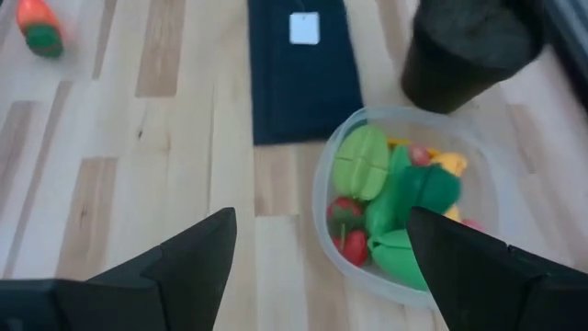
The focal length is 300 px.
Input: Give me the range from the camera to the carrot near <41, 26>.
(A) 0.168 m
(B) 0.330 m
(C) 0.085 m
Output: B
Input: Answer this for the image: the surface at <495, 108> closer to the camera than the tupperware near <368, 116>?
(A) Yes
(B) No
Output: B
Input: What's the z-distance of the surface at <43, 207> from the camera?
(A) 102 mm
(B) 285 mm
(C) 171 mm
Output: B
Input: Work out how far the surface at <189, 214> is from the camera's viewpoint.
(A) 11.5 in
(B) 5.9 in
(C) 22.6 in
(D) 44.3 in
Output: A
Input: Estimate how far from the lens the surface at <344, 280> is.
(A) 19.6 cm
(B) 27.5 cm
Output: B
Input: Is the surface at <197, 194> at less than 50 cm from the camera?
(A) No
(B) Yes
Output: B
